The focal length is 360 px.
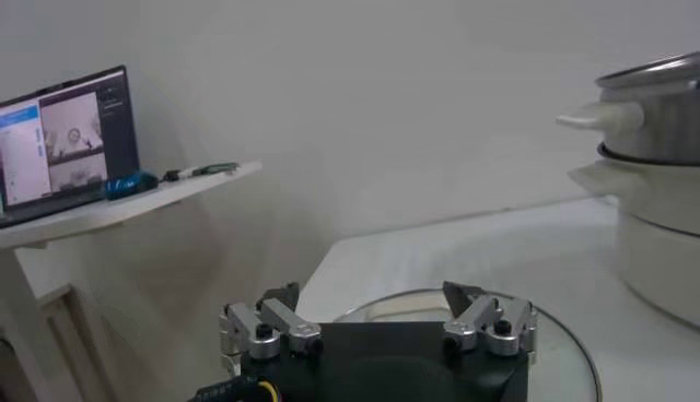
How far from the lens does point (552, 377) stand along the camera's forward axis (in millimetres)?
290

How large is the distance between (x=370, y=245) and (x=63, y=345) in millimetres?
981

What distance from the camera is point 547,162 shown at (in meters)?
0.66

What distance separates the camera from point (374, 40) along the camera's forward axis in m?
0.68

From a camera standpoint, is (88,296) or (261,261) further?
(88,296)

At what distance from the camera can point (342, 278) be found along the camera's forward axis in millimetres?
574

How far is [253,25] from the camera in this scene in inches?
28.31

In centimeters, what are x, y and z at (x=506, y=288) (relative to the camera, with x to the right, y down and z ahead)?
(18.7, 10.3, 43.6)

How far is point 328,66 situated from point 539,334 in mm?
586

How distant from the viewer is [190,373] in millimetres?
1012

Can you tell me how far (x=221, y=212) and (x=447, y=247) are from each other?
53.5 cm

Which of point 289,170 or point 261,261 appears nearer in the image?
point 289,170

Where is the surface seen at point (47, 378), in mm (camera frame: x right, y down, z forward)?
(-675, 384, 786)

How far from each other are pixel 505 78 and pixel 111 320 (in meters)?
1.19

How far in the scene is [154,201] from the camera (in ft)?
1.42

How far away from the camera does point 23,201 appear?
30.33 inches

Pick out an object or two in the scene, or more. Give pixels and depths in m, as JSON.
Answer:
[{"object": "laptop", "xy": [66, 136], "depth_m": 0.746}]

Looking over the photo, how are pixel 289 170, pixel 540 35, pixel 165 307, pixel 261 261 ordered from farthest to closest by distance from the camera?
1. pixel 165 307
2. pixel 261 261
3. pixel 289 170
4. pixel 540 35
